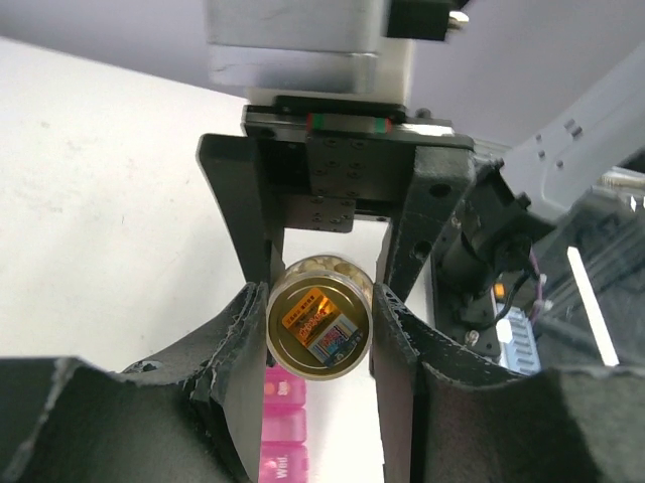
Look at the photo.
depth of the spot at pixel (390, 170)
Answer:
~0.158 metres.
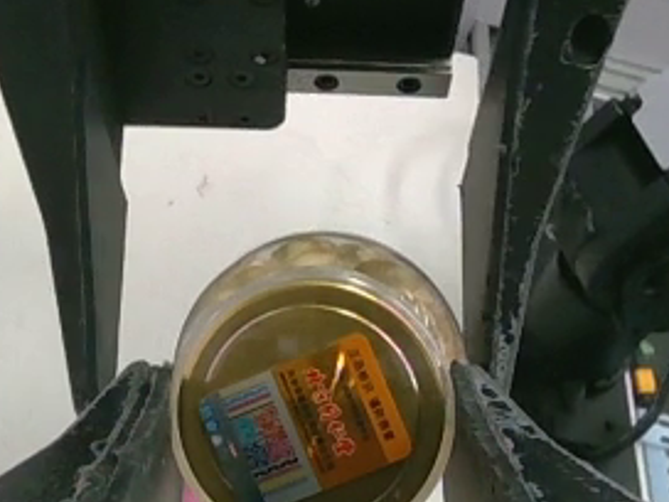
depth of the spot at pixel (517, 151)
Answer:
~0.179 metres.
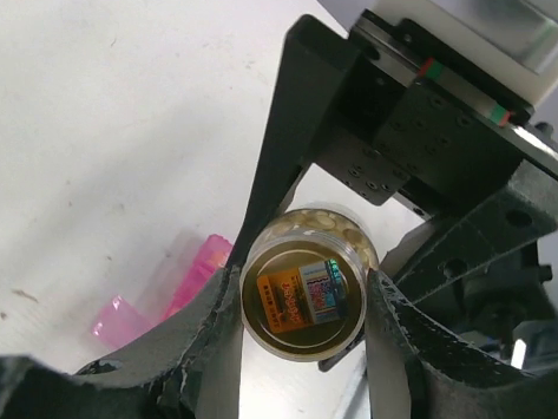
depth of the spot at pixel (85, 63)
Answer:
~0.391 metres.
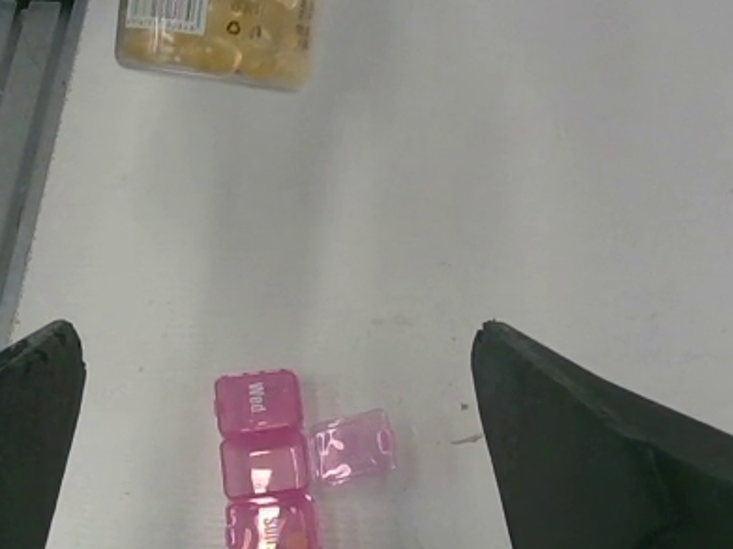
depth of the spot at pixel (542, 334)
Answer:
~0.391 metres.
